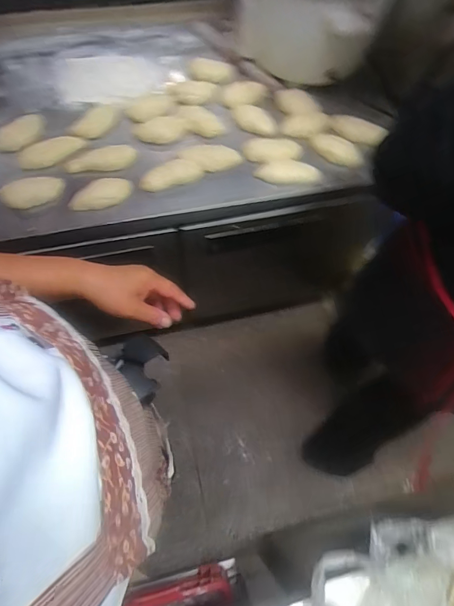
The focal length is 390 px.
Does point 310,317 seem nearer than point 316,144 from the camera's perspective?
No

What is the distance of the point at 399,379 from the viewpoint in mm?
1241

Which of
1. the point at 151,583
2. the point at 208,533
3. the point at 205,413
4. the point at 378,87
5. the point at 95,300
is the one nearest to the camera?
the point at 95,300

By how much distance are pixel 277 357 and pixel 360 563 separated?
2.874 ft

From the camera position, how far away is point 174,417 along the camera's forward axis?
1.391 meters

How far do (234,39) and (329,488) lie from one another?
52.10 inches

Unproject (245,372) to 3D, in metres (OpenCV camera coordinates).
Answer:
(0.068, 0.251, 1.419)

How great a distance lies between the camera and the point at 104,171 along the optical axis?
809mm

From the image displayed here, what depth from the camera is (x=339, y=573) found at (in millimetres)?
560

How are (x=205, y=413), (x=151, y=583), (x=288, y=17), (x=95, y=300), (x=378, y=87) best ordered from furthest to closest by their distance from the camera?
(x=205, y=413), (x=151, y=583), (x=378, y=87), (x=288, y=17), (x=95, y=300)

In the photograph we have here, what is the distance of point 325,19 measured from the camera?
80.5 centimetres

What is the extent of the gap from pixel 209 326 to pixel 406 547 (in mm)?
1053

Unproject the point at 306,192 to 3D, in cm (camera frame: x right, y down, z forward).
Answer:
(17.2, -23.9, 85.4)

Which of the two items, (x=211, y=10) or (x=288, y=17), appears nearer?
(x=288, y=17)

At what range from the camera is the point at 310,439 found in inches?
52.21

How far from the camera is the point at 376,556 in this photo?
0.540m

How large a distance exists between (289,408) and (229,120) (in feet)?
3.062

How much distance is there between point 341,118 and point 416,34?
20.7cm

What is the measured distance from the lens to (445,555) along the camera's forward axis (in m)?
0.523

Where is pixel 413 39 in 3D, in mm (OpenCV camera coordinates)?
(388, -549, 821)

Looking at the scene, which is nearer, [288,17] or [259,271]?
[288,17]

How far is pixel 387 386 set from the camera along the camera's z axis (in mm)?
1260

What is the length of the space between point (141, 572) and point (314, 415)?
709 millimetres
